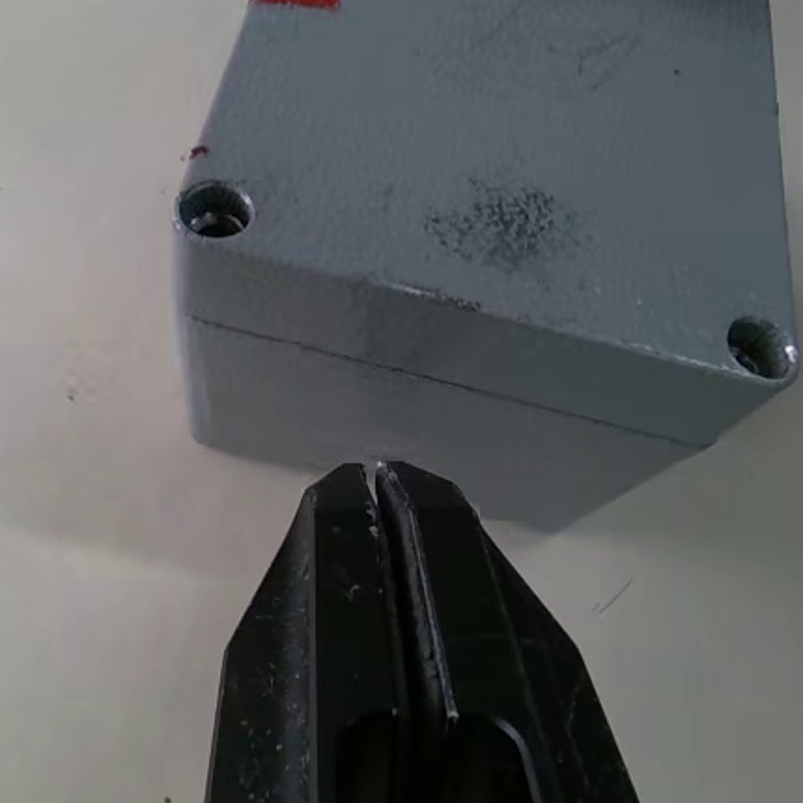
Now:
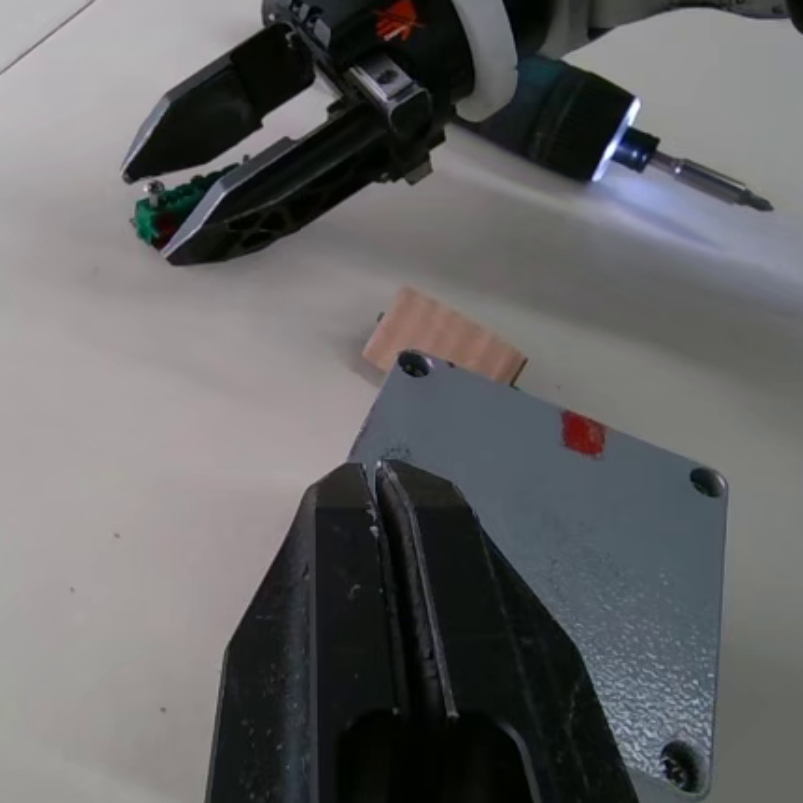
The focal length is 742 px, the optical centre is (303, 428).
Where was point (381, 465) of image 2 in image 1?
on the gripper
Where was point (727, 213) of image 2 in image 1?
out of view
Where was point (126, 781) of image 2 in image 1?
[21, 483]
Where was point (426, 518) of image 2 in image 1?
on the gripper
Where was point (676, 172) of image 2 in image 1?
out of view
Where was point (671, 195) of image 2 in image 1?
out of view
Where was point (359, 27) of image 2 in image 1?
out of view
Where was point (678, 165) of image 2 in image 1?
out of view
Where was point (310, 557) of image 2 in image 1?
on the gripper
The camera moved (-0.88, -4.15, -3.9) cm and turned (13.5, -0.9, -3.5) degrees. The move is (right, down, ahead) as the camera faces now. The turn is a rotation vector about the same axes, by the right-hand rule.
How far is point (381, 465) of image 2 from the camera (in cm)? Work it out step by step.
Same point in image 1: it moves with the camera, so can't triangulate
Estimated depth ≈ 9.2 cm
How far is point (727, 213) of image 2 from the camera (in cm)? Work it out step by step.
Same point in image 1: out of view, so can't triangulate
Estimated depth ≈ 32.8 cm
